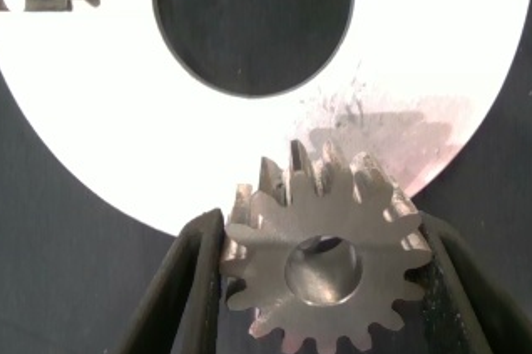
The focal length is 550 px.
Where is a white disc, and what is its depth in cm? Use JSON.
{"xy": [158, 139], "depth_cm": 15.3}
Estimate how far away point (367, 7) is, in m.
0.141
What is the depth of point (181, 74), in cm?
14.6
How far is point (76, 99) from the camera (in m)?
0.148
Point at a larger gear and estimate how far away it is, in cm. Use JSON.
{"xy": [322, 266], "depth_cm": 11.9}
